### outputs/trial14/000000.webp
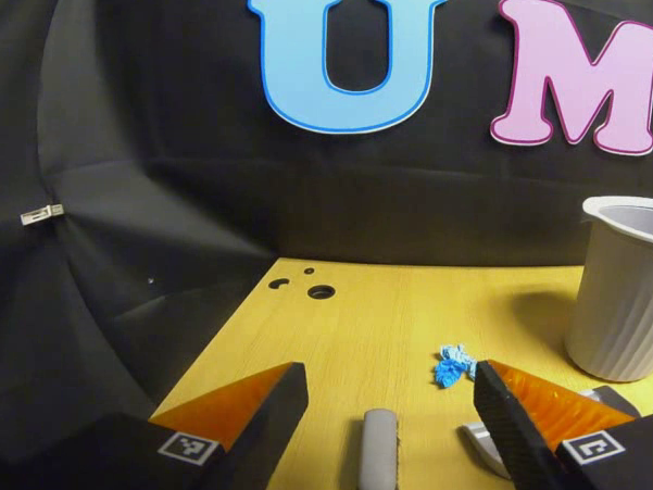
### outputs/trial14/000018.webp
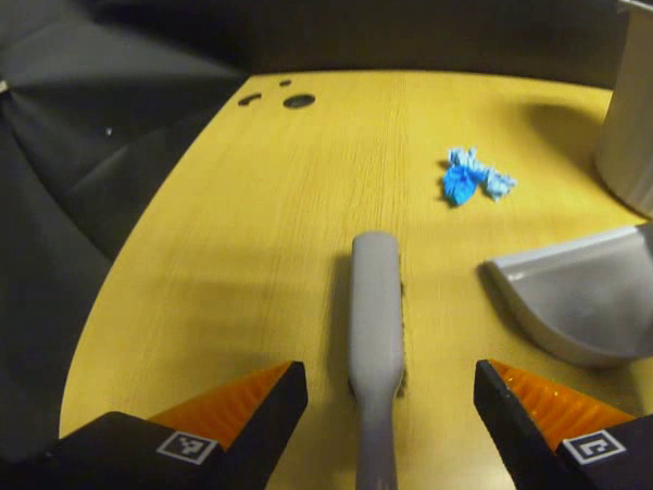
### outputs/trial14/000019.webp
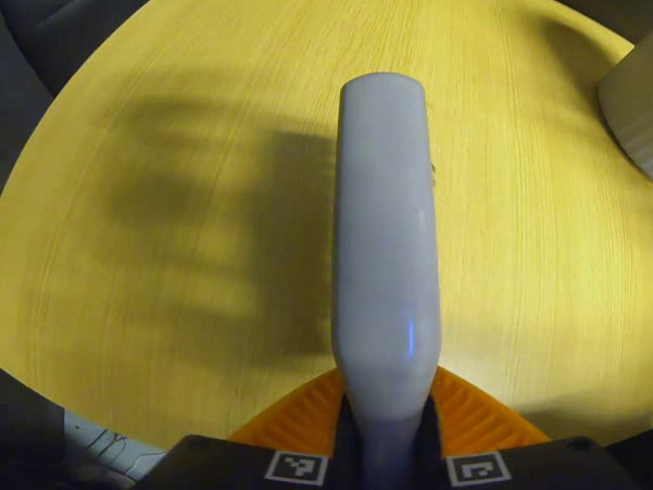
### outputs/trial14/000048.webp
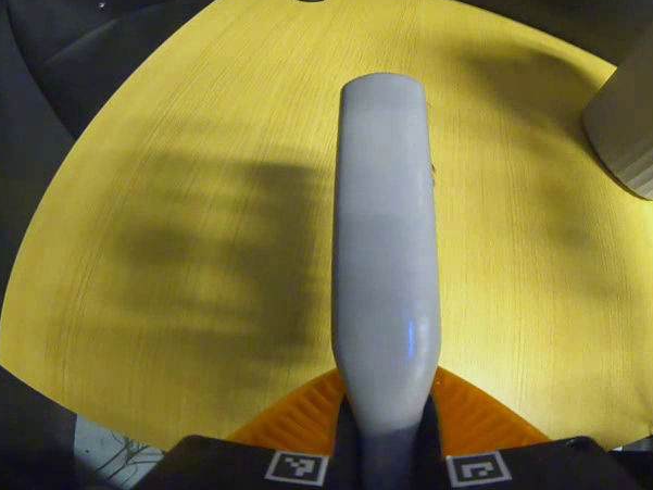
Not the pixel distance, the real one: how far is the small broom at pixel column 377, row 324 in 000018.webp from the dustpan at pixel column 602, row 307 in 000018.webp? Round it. roughly 20 cm
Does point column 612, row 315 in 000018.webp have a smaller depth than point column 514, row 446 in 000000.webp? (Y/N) N
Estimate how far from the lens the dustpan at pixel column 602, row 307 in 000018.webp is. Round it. roughly 23 cm
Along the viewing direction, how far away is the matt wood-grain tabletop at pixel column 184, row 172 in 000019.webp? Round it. roughly 18 cm
